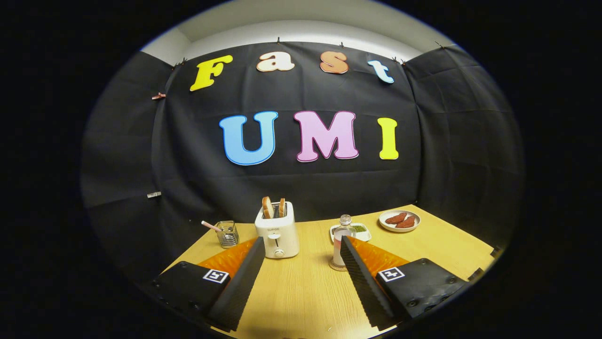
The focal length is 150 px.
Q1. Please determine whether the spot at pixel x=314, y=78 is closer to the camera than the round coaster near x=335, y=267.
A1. No.

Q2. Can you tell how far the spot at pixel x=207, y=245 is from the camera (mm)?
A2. Estimated at 470 millimeters.

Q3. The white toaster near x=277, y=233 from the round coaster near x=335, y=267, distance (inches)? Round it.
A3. Around 8 inches.

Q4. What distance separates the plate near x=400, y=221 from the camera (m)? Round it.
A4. I'd say 0.58 meters.

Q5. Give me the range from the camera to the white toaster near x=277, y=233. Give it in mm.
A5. It's 402 millimeters away.

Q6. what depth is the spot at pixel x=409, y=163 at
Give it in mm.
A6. Depth: 922 millimeters.

